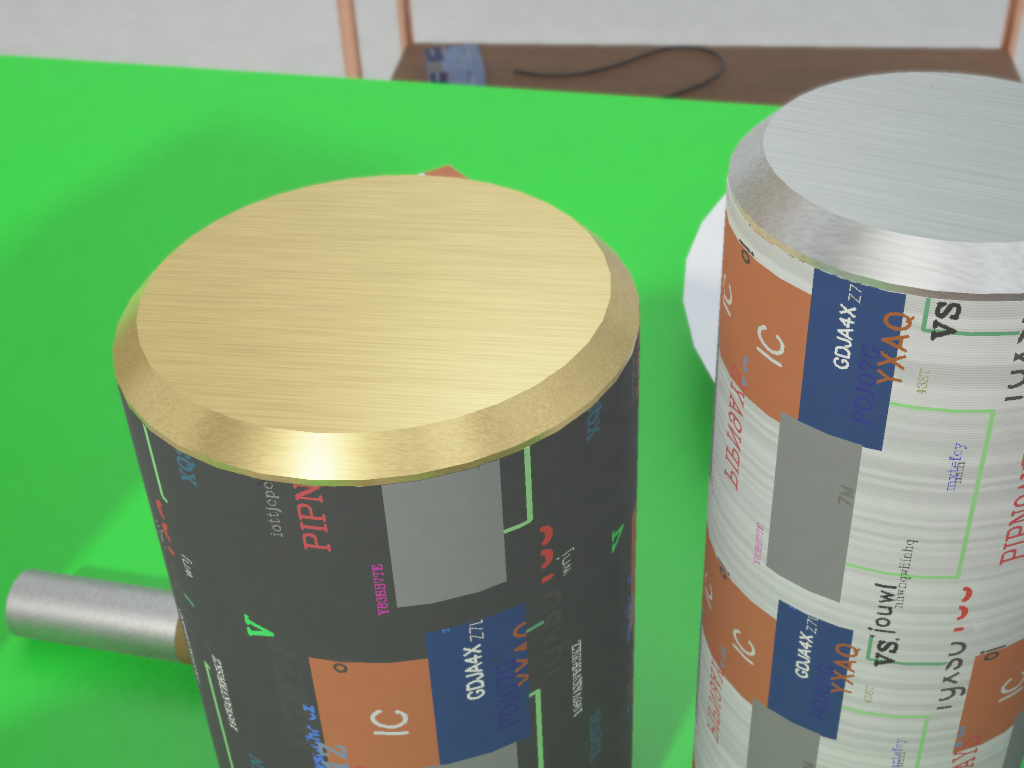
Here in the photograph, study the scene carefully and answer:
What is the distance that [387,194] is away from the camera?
0.694 ft

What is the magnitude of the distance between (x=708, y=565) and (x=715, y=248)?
17.4cm

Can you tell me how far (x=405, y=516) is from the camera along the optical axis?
0.167 m

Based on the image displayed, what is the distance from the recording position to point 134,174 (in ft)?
1.508

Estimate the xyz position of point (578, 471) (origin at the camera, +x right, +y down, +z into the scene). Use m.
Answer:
(0.009, 0.011, 0.178)

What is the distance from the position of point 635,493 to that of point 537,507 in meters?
0.033

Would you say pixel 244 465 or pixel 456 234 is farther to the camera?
pixel 456 234

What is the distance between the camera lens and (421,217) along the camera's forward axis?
0.205 metres

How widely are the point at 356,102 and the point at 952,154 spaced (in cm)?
36.0

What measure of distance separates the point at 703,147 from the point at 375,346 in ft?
0.989

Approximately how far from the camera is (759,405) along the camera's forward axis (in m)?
0.172

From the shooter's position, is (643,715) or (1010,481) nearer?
(1010,481)

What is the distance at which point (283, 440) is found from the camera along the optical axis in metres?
0.165

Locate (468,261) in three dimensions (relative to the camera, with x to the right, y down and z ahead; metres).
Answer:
(-0.006, -0.018, 0.195)

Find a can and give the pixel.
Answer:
(396,476)

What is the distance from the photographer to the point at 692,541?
0.305m

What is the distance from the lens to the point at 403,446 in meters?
0.164

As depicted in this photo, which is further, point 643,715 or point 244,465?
point 643,715
